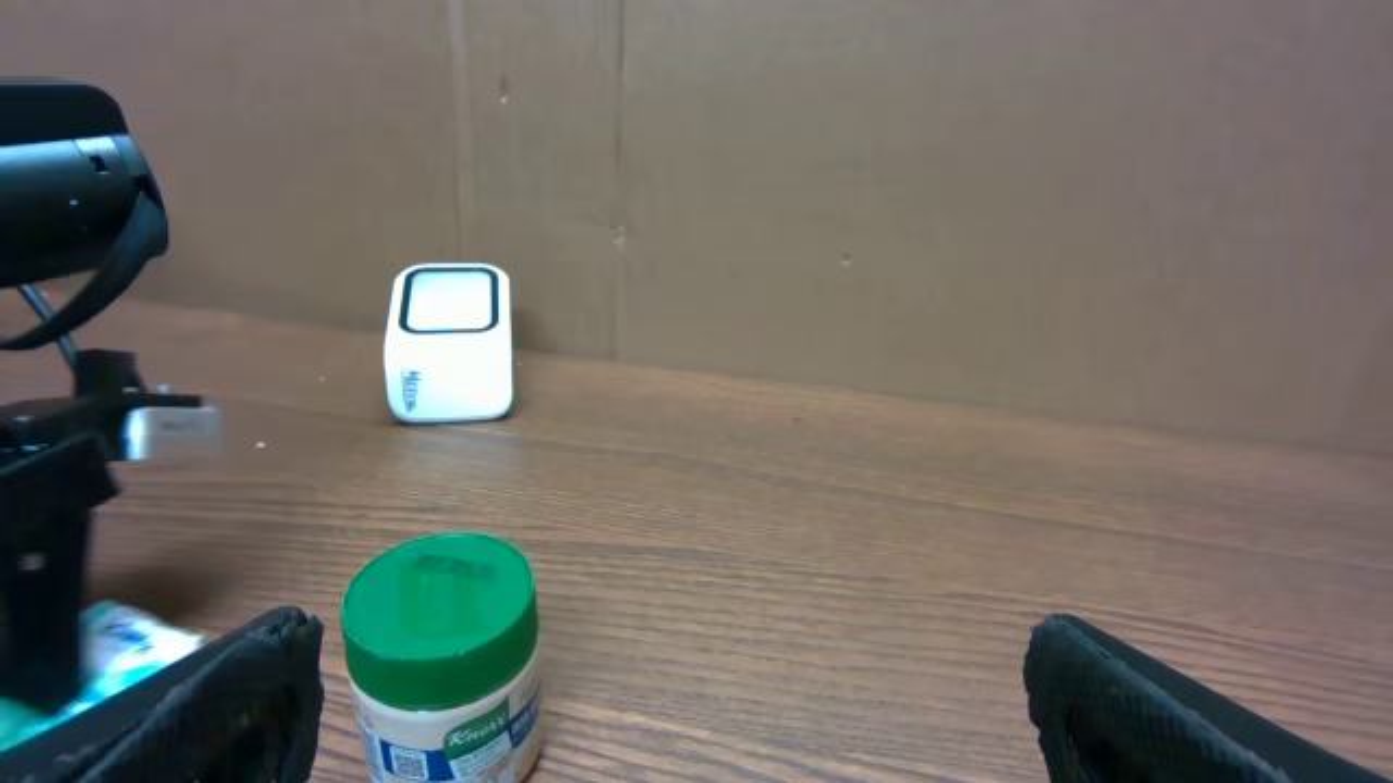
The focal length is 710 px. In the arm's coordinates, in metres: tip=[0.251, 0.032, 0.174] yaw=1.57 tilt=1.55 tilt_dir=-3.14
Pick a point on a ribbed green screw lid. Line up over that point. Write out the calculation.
Ribbed green screw lid: pixel (442, 594)
Where the gripper would land: below the picture
Gap right in the picture: about -0.081 m
Gap up in the picture: about 0.120 m
Picture right, in the arm's axes = (cos(yaw), sin(yaw)) = (cos(1.57), sin(1.57)) = (0.001, 1.000)
Picture up, in the arm's axes = (-sin(yaw), cos(yaw)) = (-1.000, 0.001)
Move = gap right * picture right + gap up * picture up = -0.081 * (0.001, 1.000) + 0.120 * (-1.000, 0.001) = (-0.120, -0.081) m
Goal = tip + move = (0.251, 0.032) + (-0.120, -0.081) = (0.131, -0.049) m
Distance to move = sqrt((-0.120)^2 + (-0.081)^2) = 0.145 m
Already lined up (within 0.02 m)? 0.145 >= 0.02, so no
